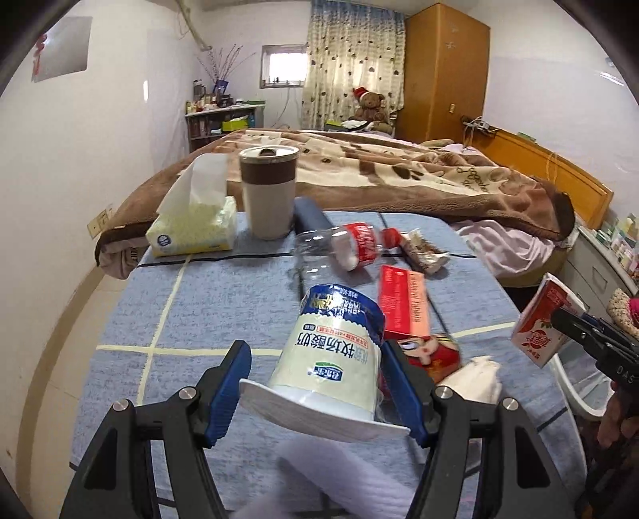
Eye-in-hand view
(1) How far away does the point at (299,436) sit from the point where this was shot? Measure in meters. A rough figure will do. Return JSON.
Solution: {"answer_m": 0.17}
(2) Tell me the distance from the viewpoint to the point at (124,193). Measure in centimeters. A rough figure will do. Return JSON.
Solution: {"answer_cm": 111}
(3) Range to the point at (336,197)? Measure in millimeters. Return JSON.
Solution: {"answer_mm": 615}
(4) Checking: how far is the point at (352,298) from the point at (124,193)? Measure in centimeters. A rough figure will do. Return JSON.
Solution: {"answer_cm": 167}
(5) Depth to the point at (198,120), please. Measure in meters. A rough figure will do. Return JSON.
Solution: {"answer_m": 1.79}
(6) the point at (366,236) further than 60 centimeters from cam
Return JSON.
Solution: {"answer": false}
